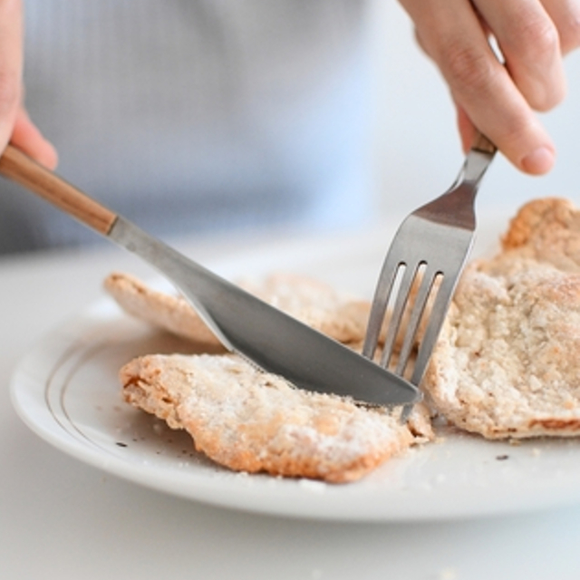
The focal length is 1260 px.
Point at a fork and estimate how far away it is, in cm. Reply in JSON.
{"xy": [426, 269], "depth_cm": 44.6}
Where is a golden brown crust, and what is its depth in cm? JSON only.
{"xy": [262, 418], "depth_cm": 40.0}
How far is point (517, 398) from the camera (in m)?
0.41
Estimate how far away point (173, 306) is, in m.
0.49
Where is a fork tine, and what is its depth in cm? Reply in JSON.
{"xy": [433, 326], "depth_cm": 43.3}
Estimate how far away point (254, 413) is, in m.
0.41
